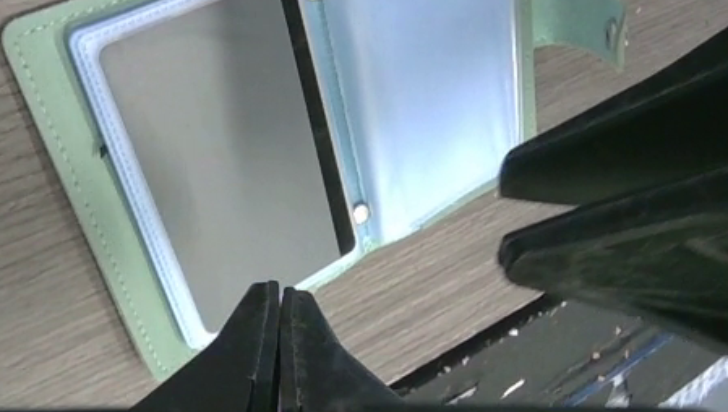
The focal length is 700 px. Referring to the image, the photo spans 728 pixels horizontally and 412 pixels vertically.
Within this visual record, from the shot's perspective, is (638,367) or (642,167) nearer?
(642,167)

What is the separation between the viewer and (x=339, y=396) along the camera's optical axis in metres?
0.085

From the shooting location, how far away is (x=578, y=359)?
33.8cm

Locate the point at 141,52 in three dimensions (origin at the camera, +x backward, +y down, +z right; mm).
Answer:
(-158, -36, -52)

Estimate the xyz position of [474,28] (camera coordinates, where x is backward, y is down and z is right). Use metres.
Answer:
(-0.221, -0.055, 0.033)

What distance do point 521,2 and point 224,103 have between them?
111mm

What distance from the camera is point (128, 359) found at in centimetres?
19.1

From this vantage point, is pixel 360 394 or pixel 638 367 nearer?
pixel 360 394

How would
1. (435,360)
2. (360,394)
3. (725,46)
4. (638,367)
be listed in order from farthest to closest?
(638,367) > (435,360) > (725,46) > (360,394)

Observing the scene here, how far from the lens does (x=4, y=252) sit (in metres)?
0.161

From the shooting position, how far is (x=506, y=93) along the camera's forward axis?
24.2cm

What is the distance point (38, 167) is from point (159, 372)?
0.069 m

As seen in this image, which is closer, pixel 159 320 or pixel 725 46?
pixel 725 46

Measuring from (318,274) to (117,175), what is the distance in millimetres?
71

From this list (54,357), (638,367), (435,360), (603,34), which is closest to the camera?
(54,357)

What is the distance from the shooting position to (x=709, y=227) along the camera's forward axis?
0.134 m

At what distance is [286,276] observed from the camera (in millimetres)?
207

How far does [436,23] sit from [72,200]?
0.379ft

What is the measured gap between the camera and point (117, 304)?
7.13 inches

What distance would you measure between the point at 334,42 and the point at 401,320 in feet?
0.357

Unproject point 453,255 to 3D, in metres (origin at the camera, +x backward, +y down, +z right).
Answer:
(-0.262, 0.018, 0.032)

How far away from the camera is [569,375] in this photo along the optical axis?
0.339m

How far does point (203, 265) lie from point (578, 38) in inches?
5.61
